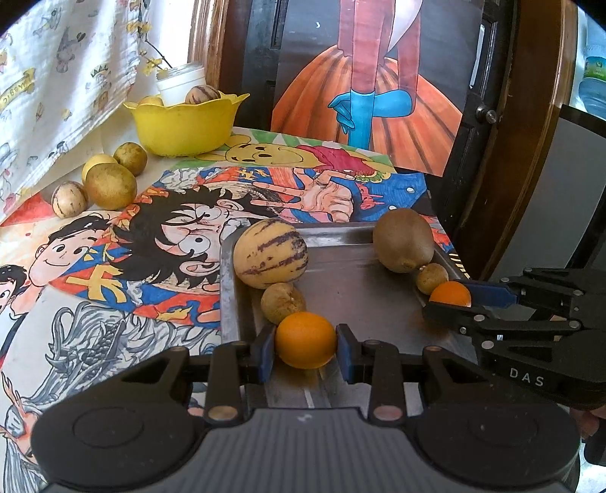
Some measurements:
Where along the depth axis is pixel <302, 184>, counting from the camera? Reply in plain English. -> The distance between the lens and pixel <302, 184> is 33.9 cm.
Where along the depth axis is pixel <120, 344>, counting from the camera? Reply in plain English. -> The distance between the lens and pixel <120, 344> is 13.8 cm.
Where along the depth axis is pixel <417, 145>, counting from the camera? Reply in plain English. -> The distance between the lens and pixel <417, 145> is 78.2 cm.
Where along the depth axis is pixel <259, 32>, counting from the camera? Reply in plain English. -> The distance between the lens and pixel <259, 32> is 56.3 cm.
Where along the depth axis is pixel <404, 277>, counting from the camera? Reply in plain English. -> The distance between the lens and pixel <404, 277> is 23.1 cm.
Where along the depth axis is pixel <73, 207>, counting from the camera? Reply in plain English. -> The distance between the lens and pixel <73, 207> is 23.1 cm.
